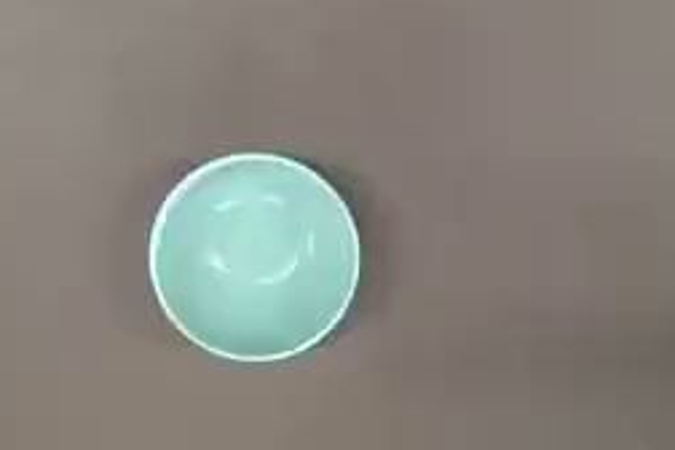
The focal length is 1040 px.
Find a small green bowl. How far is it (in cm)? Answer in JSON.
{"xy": [253, 242], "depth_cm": 63.1}
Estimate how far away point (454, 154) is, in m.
0.636
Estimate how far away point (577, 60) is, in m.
0.626
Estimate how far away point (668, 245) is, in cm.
63.7
